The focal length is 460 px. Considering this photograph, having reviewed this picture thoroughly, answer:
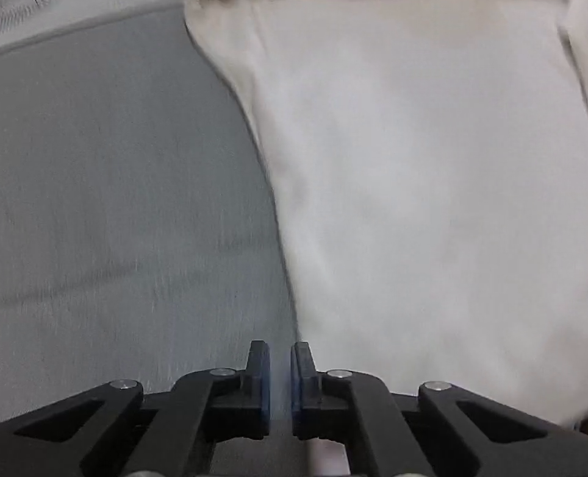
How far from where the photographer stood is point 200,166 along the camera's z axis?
0.26 metres

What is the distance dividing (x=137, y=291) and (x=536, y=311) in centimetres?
23.5

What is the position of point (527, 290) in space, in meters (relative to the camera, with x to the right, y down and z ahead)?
(0.145, 0.032, 0.255)

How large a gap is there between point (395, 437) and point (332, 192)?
197mm

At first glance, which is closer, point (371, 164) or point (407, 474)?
point (407, 474)

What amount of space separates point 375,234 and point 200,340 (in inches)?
4.44

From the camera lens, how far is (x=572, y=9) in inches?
14.41

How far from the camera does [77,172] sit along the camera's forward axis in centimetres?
25.0

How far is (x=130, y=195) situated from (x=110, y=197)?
12 millimetres

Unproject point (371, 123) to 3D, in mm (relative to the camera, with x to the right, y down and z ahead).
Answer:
(50, -73, 281)

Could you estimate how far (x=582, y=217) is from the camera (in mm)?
278

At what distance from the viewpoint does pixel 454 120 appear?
290mm

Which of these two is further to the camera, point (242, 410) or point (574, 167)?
point (574, 167)

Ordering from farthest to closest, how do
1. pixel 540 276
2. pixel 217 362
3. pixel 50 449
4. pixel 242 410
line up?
pixel 540 276, pixel 217 362, pixel 242 410, pixel 50 449

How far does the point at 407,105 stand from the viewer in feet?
0.95

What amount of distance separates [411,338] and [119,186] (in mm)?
186

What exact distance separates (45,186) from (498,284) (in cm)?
28.0

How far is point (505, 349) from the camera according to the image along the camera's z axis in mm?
241

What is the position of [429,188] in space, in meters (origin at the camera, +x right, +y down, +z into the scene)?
(0.083, -0.031, 0.270)

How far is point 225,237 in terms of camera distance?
247 mm

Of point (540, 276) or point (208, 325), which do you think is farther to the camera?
point (540, 276)

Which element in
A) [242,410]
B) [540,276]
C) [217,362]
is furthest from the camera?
[540,276]

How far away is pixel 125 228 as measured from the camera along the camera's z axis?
0.24 m
